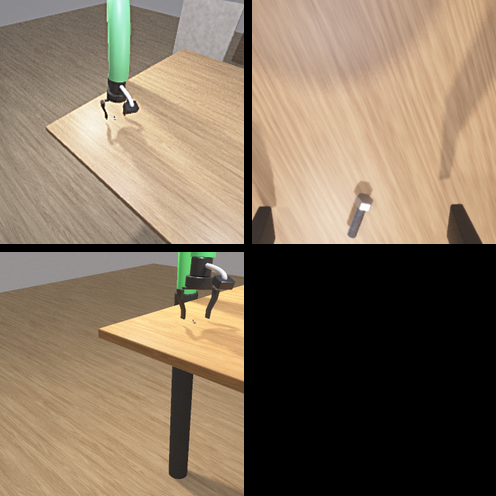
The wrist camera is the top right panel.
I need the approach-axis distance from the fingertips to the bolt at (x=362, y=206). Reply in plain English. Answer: The axial distance from the jaws to the bolt at (x=362, y=206) is 8 millimetres.
